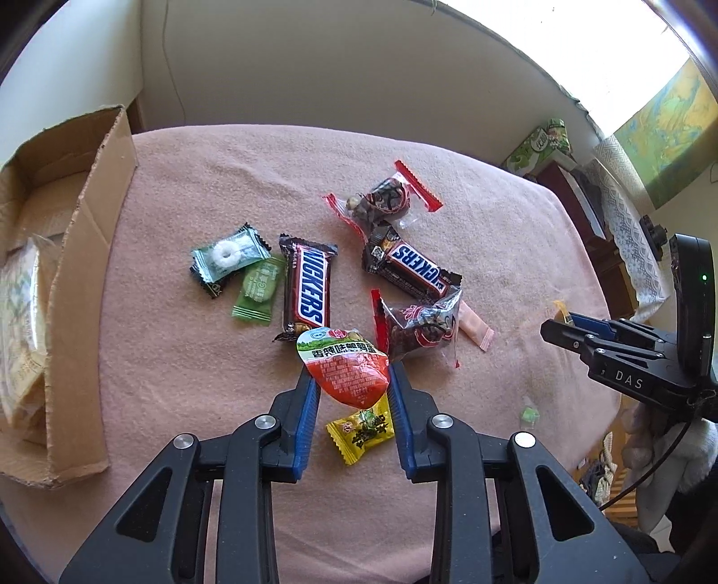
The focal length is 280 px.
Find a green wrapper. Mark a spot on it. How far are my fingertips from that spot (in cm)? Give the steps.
Where the fingertips would meet: at (353, 370), depth ≈ 13.1 cm
Green wrapper: at (255, 301), depth ≈ 16.1 cm
Forward = object depth − fingertip depth = 16.1 − 13.1 = 3.0 cm
Right of the fingertips ≈ -6.0 cm
Down from the fingertips ≈ -3.3 cm
Distance = √(forward² + right² + down²) = √(3.0² + (-6.0)² + (-3.3)²) = 7.5 cm
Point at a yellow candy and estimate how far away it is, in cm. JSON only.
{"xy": [365, 428], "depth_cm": 14.5}
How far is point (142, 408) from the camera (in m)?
0.115
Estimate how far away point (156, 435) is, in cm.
11.2
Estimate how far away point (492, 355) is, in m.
0.205
